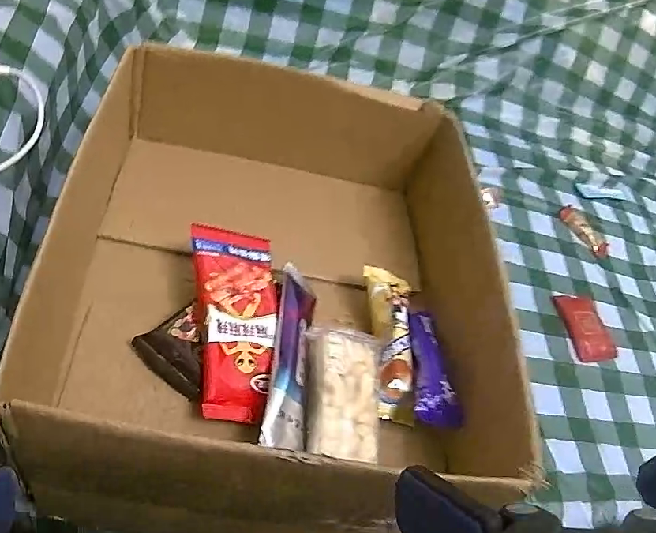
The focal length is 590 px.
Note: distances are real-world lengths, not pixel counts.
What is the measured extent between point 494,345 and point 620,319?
1.018ft

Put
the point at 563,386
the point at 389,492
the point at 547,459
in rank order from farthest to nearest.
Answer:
the point at 563,386 > the point at 547,459 > the point at 389,492

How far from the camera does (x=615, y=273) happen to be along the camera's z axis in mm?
635

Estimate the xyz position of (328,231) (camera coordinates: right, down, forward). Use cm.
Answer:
(0.0, -2.9, 49.8)

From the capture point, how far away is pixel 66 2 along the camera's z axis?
18.62 inches

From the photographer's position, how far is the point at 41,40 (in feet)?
1.383

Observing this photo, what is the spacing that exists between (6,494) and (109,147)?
0.346m

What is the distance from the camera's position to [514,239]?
0.613 metres

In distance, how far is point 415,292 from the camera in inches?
18.62

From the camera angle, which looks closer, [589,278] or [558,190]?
[589,278]

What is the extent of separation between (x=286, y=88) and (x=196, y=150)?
10.4 centimetres

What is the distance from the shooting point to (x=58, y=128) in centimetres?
47.3

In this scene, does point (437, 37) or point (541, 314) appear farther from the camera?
point (437, 37)

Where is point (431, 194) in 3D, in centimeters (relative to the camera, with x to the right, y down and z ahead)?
(9.1, -6.3, 50.6)

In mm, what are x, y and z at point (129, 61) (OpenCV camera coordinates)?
(-151, -167, 430)

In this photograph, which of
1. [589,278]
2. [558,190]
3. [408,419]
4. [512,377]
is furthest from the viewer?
[558,190]

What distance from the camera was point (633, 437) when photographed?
0.478 m

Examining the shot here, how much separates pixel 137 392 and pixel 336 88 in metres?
0.293

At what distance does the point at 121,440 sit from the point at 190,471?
0.040 metres

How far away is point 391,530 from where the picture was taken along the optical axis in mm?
313

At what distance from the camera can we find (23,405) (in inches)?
8.84

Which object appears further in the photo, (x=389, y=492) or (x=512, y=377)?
(x=512, y=377)

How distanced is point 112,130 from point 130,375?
7.39 inches
